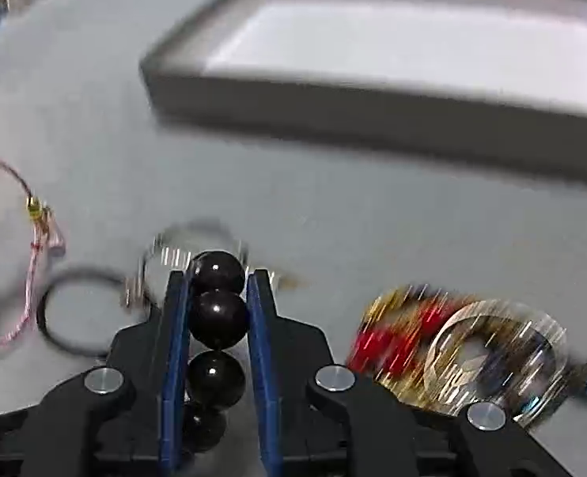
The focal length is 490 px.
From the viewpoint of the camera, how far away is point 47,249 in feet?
0.72

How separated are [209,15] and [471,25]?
19.2cm

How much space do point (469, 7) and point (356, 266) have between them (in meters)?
0.26

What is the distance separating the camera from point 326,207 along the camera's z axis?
218mm

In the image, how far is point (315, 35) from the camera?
332 millimetres

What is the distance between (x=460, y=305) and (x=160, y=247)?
130 mm

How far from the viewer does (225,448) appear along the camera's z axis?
0.486 ft

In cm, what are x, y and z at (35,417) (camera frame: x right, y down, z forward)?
(-3.9, 3.0, 6.6)

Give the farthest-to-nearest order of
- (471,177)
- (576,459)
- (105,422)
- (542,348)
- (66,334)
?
(471,177) → (66,334) → (542,348) → (576,459) → (105,422)

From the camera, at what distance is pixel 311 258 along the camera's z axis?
0.20m

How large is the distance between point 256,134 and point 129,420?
0.21 m

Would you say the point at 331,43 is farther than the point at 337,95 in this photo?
Yes

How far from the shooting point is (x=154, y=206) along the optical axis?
0.23 m

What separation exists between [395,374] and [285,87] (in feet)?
0.47

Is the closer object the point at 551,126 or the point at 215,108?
the point at 551,126

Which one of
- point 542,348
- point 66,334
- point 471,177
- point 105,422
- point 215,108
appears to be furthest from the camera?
point 215,108

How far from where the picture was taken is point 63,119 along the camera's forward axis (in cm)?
30.5

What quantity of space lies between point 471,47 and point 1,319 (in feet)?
1.05

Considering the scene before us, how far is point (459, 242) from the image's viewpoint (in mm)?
194

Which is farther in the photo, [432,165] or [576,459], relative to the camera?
[432,165]

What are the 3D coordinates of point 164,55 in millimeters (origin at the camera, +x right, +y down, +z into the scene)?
(-78, -113, 278)

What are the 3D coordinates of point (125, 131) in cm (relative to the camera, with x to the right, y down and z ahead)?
(-10.3, -6.5, 28.2)

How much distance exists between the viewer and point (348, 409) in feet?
0.25
